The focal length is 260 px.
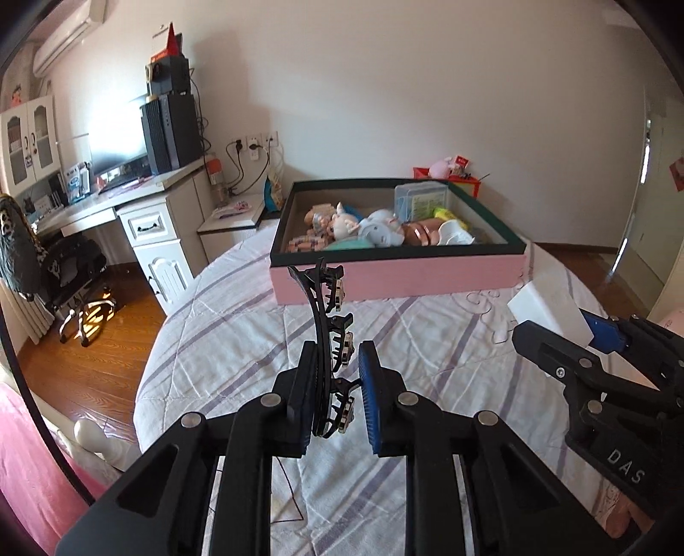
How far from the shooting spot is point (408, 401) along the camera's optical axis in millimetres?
76

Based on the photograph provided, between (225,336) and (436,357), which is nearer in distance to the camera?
(436,357)

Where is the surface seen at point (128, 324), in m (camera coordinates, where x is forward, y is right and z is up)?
(1.212, -1.255, -0.261)

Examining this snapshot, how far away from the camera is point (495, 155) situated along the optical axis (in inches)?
50.14

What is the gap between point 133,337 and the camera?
1134 millimetres

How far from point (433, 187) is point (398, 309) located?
0.734 feet

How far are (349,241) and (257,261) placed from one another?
12.6 centimetres

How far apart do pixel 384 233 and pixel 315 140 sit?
1184mm

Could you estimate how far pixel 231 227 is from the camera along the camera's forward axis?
1.10 m

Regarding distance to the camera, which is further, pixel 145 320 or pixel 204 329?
pixel 145 320

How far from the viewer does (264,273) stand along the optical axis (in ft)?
1.01

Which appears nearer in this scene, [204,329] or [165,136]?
[204,329]

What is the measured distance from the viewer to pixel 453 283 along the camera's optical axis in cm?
26.3

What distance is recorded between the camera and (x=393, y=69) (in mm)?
1011

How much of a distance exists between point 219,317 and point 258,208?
1.07 m

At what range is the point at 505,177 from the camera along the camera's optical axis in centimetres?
135.6

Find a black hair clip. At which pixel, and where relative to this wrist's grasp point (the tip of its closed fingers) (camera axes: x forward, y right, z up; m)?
(327, 342), offset (-0.014, -0.004, 0.007)

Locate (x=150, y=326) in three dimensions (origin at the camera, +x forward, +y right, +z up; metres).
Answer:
(1.206, -1.051, -0.254)
